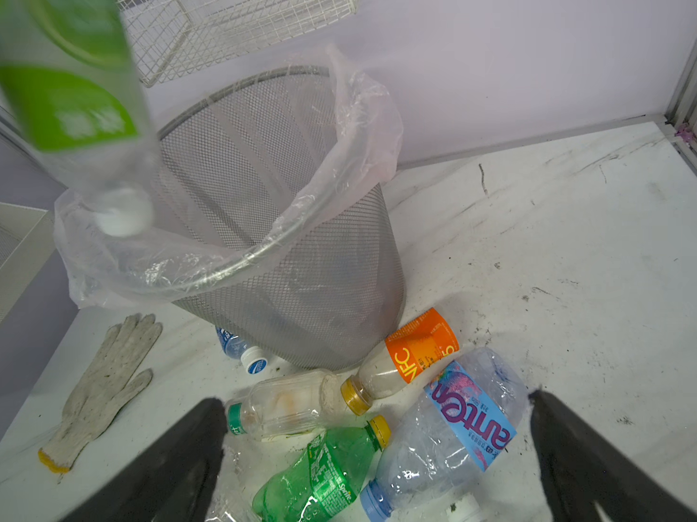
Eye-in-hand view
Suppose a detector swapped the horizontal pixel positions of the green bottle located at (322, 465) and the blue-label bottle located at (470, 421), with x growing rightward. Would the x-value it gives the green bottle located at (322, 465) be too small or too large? too large
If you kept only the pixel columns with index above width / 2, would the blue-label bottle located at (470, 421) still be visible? yes
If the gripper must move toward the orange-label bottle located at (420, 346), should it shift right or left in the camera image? right
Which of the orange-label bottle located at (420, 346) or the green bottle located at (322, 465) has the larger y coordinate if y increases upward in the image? the orange-label bottle
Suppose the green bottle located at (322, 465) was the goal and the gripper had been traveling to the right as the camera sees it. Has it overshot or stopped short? overshot
